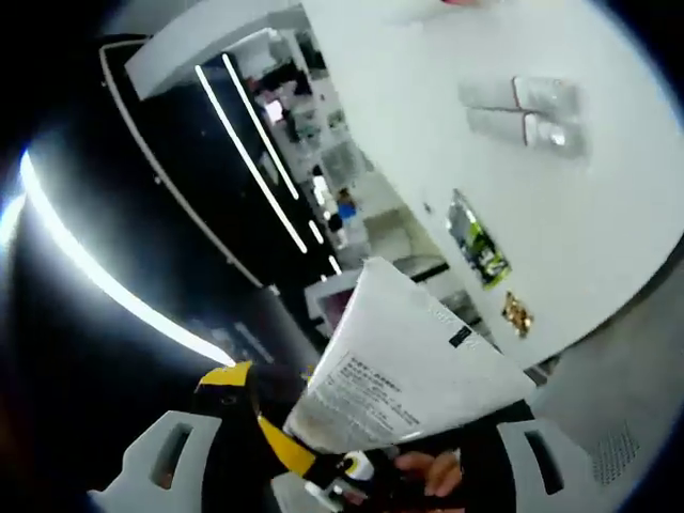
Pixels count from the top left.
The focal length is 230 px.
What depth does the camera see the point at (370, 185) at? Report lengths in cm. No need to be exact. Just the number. 263
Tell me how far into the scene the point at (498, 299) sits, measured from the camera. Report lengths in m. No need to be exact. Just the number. 0.32
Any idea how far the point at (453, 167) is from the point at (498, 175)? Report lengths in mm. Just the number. 102
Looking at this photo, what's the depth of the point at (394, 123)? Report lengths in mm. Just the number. 420
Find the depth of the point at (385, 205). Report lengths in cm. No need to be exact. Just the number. 294
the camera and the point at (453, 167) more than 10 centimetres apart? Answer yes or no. Yes.
